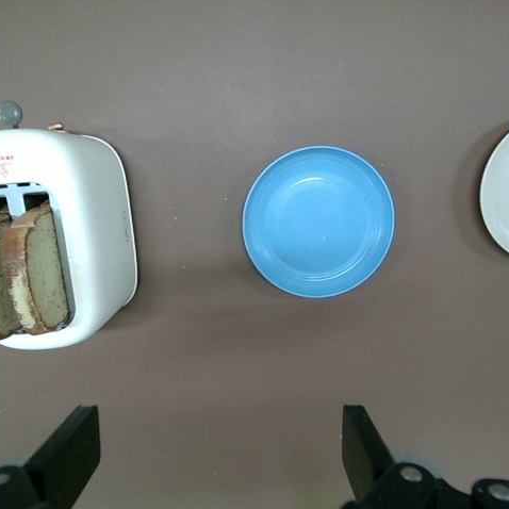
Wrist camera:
> Q: Based on the wrist camera image, which vertical direction must the end effector shift to point directly at the slices at (x=9, y=273)? Answer in a sentence.
Head up to aim at the slices at (x=9, y=273).
> In gripper terms, how much left/right and up/down until the tool tip points at the blue plate at (x=318, y=219), in m? Reply in plain English.
0.105 meters right and 0.079 meters up to line up with the blue plate at (x=318, y=219).
> Is the slices at (x=9, y=273) positioned to the left or right of the gripper in this frame? Tell me briefly.
Looks like left.
> Still short of the slices at (x=9, y=273) after the jaws advance 0.1 meters straight ahead?
Yes.
> Please estimate the fingertips' distance from the toaster at (x=101, y=211). Report lengths in m. Answer in a sentence.
The fingertips are 0.337 meters from the toaster at (x=101, y=211).
> How far does the hand need to go straight ahead to be even with the blue plate at (x=318, y=219), in m? Tell me briefly.
Approx. 0.401 meters.
